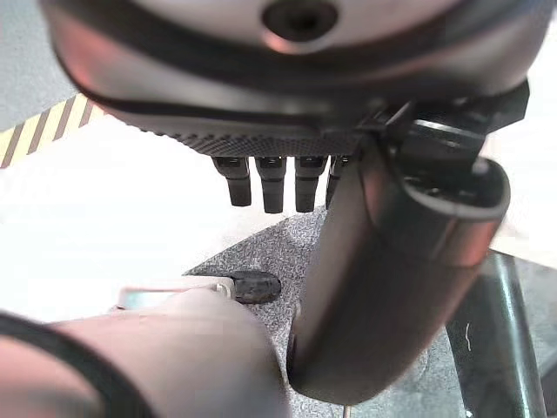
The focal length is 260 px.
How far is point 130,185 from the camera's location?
616mm

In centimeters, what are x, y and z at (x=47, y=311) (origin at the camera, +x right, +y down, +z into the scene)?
(-50.6, 18.8, 54.9)

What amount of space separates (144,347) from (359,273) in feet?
0.213

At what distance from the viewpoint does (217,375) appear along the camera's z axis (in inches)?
3.50

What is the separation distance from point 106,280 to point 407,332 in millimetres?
668

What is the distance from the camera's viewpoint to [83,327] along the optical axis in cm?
8.2

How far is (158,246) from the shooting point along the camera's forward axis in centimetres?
60.1

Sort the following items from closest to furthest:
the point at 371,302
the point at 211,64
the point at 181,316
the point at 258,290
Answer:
the point at 211,64
the point at 371,302
the point at 181,316
the point at 258,290

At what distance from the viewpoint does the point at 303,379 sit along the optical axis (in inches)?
4.00

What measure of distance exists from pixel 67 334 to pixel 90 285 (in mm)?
626

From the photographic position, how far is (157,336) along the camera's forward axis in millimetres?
88

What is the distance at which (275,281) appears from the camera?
60.6cm

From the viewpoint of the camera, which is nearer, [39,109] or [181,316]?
[181,316]

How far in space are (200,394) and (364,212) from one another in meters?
0.071

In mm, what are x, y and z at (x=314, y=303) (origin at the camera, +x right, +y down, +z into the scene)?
(8, 27, 87)

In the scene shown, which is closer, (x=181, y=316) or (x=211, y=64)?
(x=211, y=64)

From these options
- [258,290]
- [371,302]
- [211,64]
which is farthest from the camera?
[258,290]

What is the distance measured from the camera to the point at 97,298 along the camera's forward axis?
567mm

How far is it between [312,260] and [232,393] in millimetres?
51

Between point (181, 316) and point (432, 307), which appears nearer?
point (432, 307)

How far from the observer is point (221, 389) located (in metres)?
0.086

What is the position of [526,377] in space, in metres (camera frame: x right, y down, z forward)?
(0.275, 0.183, 0.307)

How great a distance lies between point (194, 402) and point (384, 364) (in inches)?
2.33
